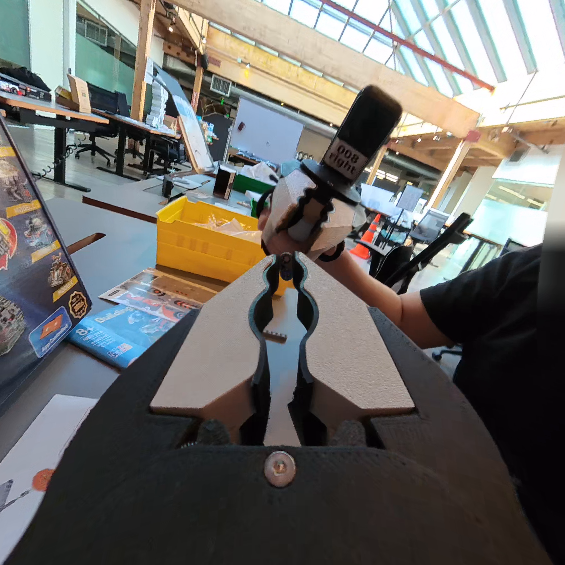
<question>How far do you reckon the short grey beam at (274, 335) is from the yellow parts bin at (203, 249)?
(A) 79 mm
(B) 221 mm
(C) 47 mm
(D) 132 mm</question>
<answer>B</answer>
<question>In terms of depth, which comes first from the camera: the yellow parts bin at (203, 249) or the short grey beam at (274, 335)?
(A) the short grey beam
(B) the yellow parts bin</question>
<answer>A</answer>
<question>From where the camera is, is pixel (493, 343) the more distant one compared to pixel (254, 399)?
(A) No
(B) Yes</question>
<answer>B</answer>
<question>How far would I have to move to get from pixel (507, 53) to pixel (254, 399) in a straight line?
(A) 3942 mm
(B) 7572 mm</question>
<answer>B</answer>
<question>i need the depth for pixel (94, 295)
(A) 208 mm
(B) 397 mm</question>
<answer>B</answer>
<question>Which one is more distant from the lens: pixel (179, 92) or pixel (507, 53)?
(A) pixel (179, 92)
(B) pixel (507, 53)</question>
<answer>B</answer>
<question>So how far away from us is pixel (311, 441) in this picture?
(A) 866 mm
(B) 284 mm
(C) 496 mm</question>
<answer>B</answer>
